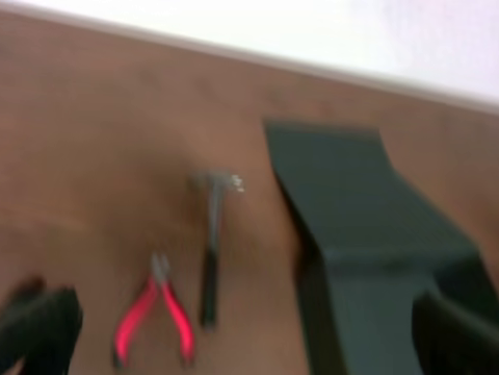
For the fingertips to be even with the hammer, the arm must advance 0.315 meters.
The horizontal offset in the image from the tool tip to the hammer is 0.034 meters to the left.
